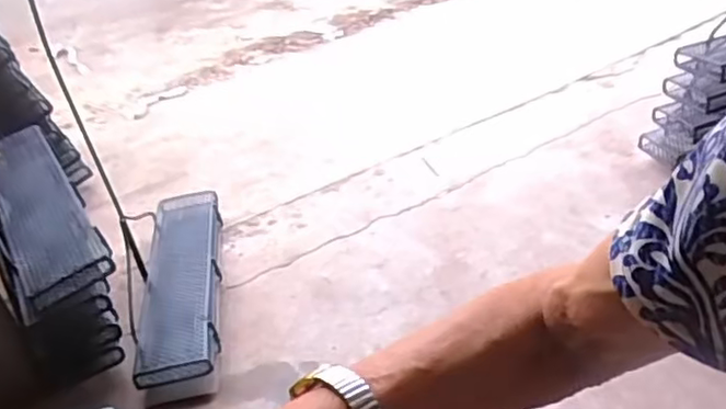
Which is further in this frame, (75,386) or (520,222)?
(520,222)

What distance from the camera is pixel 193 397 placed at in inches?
51.40

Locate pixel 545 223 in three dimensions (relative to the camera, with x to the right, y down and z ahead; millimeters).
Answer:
(447, 45, 1645)

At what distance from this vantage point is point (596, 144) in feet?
6.353

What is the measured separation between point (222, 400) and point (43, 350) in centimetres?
35.4

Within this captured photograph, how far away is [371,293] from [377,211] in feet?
1.030

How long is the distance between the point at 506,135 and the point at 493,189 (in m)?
0.257

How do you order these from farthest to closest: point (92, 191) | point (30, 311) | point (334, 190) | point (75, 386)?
1. point (92, 191)
2. point (334, 190)
3. point (75, 386)
4. point (30, 311)

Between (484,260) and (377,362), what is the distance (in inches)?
48.25

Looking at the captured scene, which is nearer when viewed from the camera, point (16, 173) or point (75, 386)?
point (75, 386)

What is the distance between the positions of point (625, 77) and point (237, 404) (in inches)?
62.50

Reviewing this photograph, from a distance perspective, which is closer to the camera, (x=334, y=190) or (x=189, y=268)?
(x=189, y=268)

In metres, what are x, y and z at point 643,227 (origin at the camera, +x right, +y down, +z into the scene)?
(0.123, 0.010, 0.296)

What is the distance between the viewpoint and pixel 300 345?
140.7 cm

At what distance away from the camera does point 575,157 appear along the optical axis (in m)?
1.856

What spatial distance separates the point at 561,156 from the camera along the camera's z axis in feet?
6.176

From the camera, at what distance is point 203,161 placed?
2121mm

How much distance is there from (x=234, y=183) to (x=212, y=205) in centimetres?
20.3

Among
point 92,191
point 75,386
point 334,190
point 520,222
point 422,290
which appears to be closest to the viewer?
point 75,386

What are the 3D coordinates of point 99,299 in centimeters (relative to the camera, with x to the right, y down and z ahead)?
(-48.9, 17.7, 125.0)

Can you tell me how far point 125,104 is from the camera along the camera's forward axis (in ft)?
8.549

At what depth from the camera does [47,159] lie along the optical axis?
1.553m

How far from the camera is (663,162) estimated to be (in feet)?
5.637
